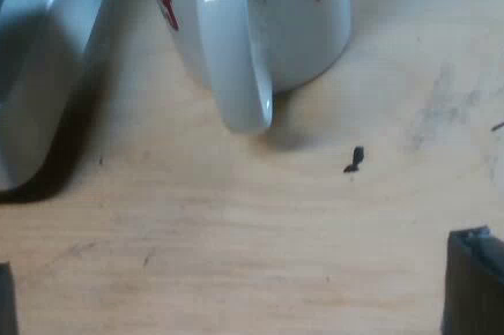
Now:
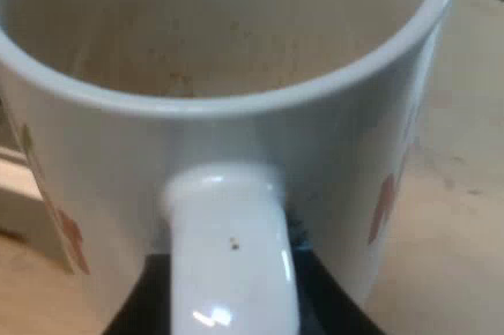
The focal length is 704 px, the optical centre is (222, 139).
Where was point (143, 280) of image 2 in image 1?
on the gripper
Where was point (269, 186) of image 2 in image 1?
moved
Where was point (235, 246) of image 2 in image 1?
moved
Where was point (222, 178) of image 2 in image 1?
moved
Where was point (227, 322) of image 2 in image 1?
moved
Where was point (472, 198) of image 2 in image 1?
out of view
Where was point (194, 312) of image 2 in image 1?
moved
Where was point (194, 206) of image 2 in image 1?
moved
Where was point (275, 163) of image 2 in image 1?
moved
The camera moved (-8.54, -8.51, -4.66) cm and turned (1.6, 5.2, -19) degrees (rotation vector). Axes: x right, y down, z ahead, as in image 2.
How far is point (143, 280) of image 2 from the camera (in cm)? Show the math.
Match in image 1: it moves with the camera, so can't triangulate
Depth by eye ≈ 9.5 cm
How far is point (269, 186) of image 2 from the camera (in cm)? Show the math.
Match in image 1: it moved, so can't triangulate
Depth by eye ≈ 10.6 cm
